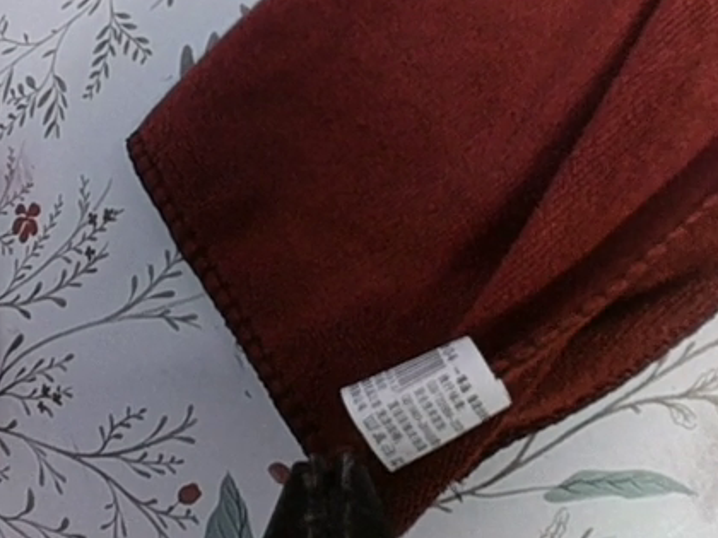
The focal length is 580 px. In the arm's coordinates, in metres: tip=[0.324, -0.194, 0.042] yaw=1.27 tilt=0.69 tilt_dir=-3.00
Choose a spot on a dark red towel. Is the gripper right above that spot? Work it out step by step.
Dark red towel: at (546, 106)
Where the gripper would land: (328, 483)
Offset right in the image ≈ 0.040 m
Offset up in the image ≈ 0.073 m
Image right, in the arm's axes = (cos(yaw), sin(yaw)) = (cos(1.27), sin(1.27)) = (0.296, 0.955)
Image up, in the arm's axes = (-sin(yaw), cos(yaw)) = (-0.955, 0.296)
Move = offset right * image right + offset up * image up = 0.040 * (0.296, 0.955) + 0.073 * (-0.955, 0.296) = (-0.058, 0.060) m
Goal = tip + move = (0.324, -0.194) + (-0.058, 0.060) = (0.266, -0.134) m
Distance to move = sqrt((-0.058)^2 + 0.060^2) = 0.083 m
Lined up (within 0.02 m)? 0.083 >= 0.02, so no
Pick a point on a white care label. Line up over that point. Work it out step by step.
White care label: at (421, 409)
Where the gripper would land: (328, 483)
Offset right in the image ≈ 0.015 m
Offset up in the image ≈ 0.014 m
Image right, in the arm's axes = (cos(yaw), sin(yaw)) = (cos(1.27), sin(1.27)) = (0.296, 0.955)
Image up, in the arm's axes = (-sin(yaw), cos(yaw)) = (-0.955, 0.296)
Move = offset right * image right + offset up * image up = 0.015 * (0.296, 0.955) + 0.014 * (-0.955, 0.296) = (-0.009, 0.018) m
Goal = tip + move = (0.324, -0.194) + (-0.009, 0.018) = (0.315, -0.176) m
Distance to move = sqrt((-0.009)^2 + 0.018^2) = 0.02012 m
Lined up before moving (within 0.02 m)? 0.02012 >= 0.02, so no
